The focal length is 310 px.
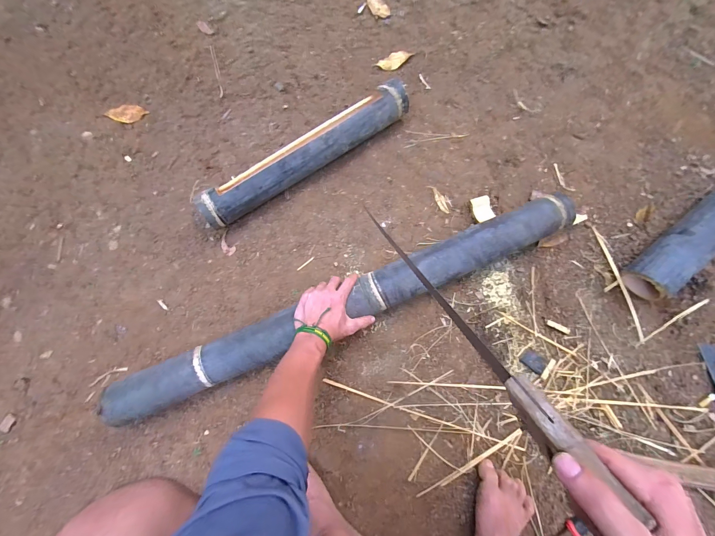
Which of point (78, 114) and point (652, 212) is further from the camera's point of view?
point (78, 114)

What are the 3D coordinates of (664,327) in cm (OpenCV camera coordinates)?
(60.8, 11.8, 60.9)

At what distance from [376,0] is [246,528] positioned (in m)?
1.072

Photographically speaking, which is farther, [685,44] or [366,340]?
[685,44]

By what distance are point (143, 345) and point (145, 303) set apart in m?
0.088

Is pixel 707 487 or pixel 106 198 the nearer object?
pixel 707 487

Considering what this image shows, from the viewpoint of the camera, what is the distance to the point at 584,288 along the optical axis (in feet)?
2.072

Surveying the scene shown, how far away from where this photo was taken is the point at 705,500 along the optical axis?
51.8cm

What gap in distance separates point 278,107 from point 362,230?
37.1cm

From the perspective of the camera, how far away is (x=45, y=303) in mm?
656

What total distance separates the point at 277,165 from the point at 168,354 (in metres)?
0.451

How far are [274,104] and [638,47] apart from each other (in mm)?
919

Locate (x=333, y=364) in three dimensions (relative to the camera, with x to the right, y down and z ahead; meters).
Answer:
(-0.050, 0.198, 0.627)

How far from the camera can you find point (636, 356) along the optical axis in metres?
0.592

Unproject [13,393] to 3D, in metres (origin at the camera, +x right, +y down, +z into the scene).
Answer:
(-0.700, 0.256, 0.624)

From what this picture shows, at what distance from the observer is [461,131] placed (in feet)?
2.366

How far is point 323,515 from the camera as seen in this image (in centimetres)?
52.6

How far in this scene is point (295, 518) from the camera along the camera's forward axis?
259mm

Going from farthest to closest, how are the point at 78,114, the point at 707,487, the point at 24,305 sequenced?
the point at 78,114
the point at 24,305
the point at 707,487

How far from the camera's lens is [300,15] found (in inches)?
31.84

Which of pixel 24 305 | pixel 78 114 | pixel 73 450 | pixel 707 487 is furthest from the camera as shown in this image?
pixel 78 114

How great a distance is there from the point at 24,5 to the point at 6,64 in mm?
241

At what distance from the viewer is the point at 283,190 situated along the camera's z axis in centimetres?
66.6
